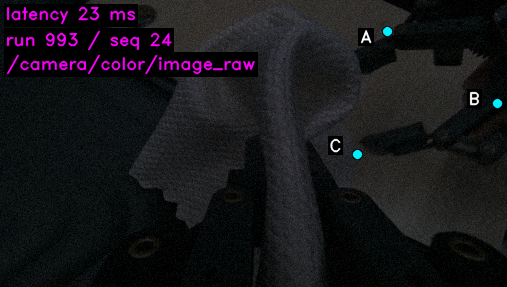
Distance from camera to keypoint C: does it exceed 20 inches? nope
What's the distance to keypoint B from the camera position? ~5.8 inches
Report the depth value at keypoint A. ~14.6 inches
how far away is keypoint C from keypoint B ~6.0 inches
